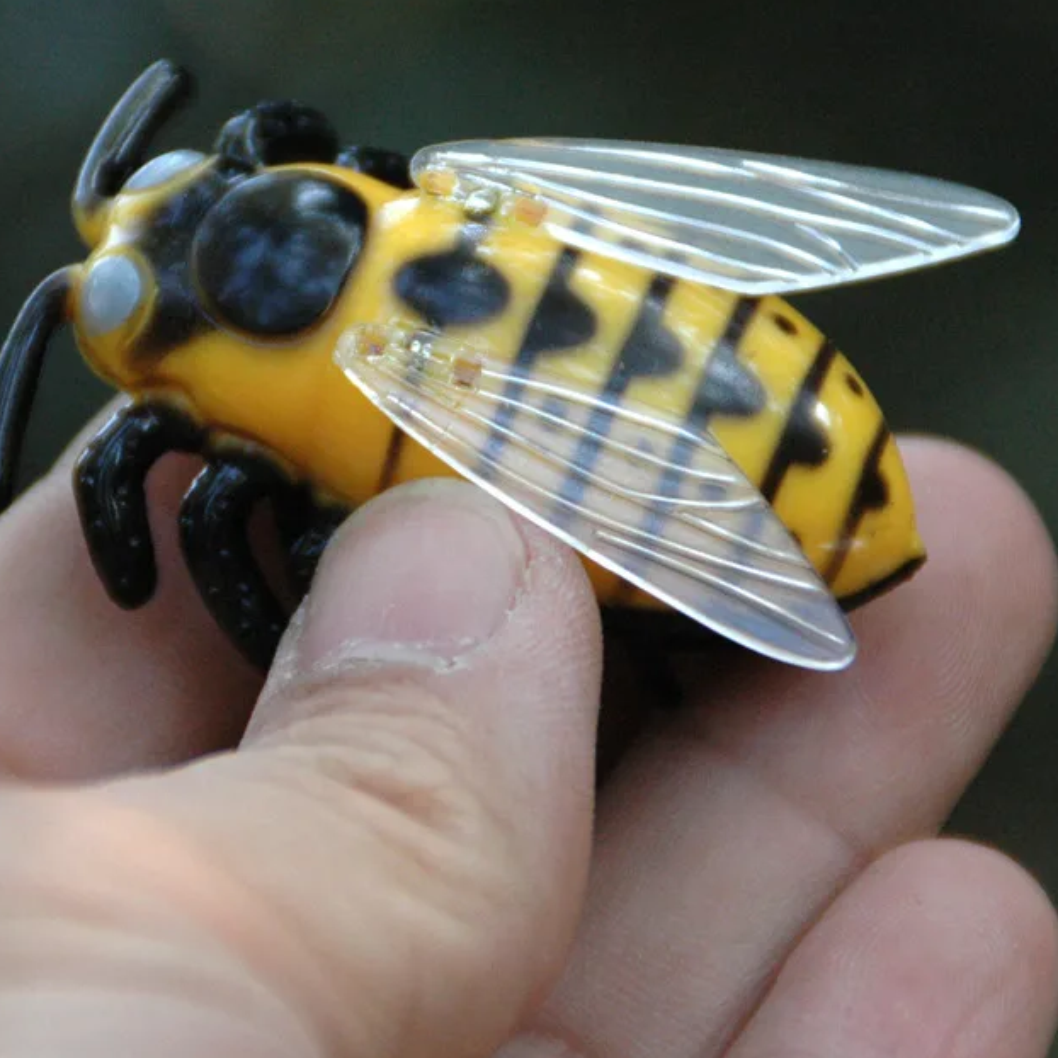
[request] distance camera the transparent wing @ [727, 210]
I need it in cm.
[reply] 17.2cm
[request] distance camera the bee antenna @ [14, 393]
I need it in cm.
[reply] 16.9cm
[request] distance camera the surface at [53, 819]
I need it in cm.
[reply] 12.4cm
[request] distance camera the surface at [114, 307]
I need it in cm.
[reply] 16.8cm
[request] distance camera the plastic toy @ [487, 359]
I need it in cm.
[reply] 16.0cm
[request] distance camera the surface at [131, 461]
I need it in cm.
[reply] 16.9cm
